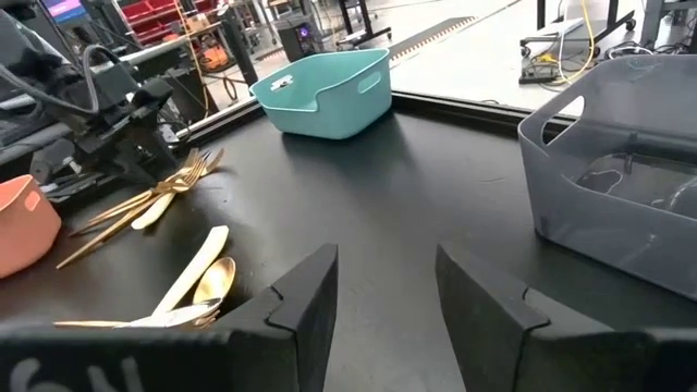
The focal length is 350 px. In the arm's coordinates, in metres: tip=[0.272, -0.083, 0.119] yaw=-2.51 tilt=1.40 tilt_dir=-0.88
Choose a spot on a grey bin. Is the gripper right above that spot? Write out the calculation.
Grey bin: pixel (611, 174)
Where the gripper would land: below the image
Error right in the image ≈ 0.170 m
Error up in the image ≈ 0.171 m
Image right, in the arm's axes = (cos(yaw), sin(yaw)) = (cos(-2.51), sin(-2.51)) = (-0.807, -0.590)
Image up, in the arm's axes = (-sin(yaw), cos(yaw)) = (0.590, -0.807)
Move = error right × image right + error up × image up = 0.170 × (-0.807, -0.590) + 0.171 × (0.590, -0.807) = (-0.036, -0.238) m
New position = tip + move = (0.272, -0.083) + (-0.036, -0.238) = (0.236, -0.321) m
Length of the move = √((-0.036)² + (-0.238)²) = 0.241 m
Lined up (within 0.02 m)? 0.241 ≥ 0.02, so no
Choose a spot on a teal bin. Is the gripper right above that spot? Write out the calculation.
Teal bin: pixel (325, 96)
Where the gripper would land: below the image
Error right in the image ≈ -0.061 m
Error up in the image ≈ 0.358 m
Image right, in the arm's axes = (cos(yaw), sin(yaw)) = (cos(-2.51), sin(-2.51)) = (-0.807, -0.590)
Image up, in the arm's axes = (-sin(yaw), cos(yaw)) = (0.590, -0.807)
Move = error right × image right + error up × image up = -0.061 × (-0.807, -0.590) + 0.358 × (0.590, -0.807) = (0.260, -0.253) m
New position = tip + move = (0.272, -0.083) + (0.260, -0.253) = (0.532, -0.336) m
Length of the move = √(0.260² + (-0.253)²) = 0.363 m
Lined up (within 0.02 m)? 0.363 ≥ 0.02, so no
